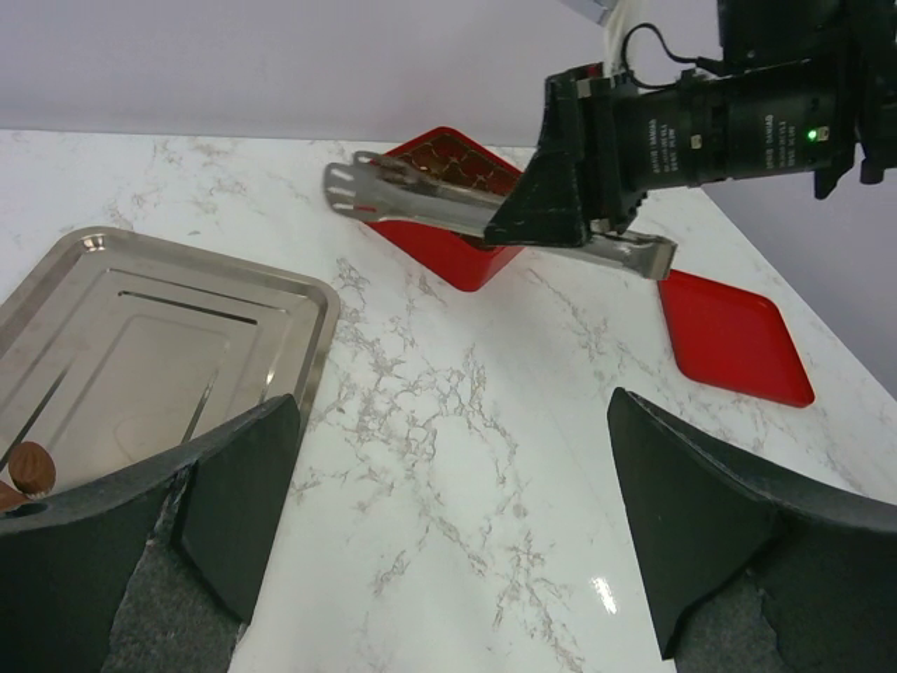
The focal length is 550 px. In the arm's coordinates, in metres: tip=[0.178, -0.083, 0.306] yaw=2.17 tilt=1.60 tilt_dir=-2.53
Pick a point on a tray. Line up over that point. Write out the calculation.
Tray: at (142, 340)
Going straight down, the gripper lands at: (333, 651)
Offset right in the image ≈ -0.198 m
Offset up in the image ≈ 0.225 m
Image right, in the arm's axes = (cos(yaw), sin(yaw)) = (cos(2.17), sin(2.17)) = (-0.564, 0.826)
Image up, in the arm's axes = (-sin(yaw), cos(yaw)) = (-0.826, -0.564)
Move = offset right × image right + offset up × image up = -0.198 × (-0.564, 0.826) + 0.225 × (-0.826, -0.564) = (-0.074, -0.290) m
New position = tip + move = (0.178, -0.083) + (-0.074, -0.290) = (0.104, -0.373) m
Distance to move = √((-0.074)² + (-0.290)²) = 0.299 m
Lined up before the move (within 0.02 m)? 0.299 ≥ 0.02, so no
